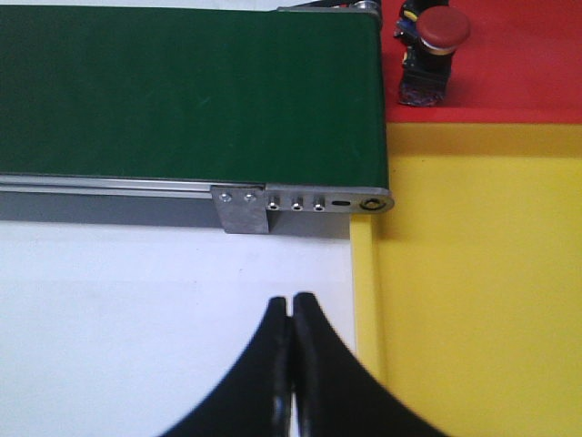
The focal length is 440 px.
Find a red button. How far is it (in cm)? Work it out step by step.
Position in the image: (443, 26)
Opposite edges: (416, 27), (469, 27)
Apparent size = 469 - 416 = 53 px
True size ~ 3.7 cm
Distance = focal length * true size / apparent size = 440 * 3.7 / 53 = 30.7 cm
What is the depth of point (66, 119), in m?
0.303
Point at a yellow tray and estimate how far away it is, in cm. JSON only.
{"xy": [467, 272], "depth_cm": 32.1}
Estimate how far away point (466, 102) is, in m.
0.390
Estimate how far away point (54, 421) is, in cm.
28.8
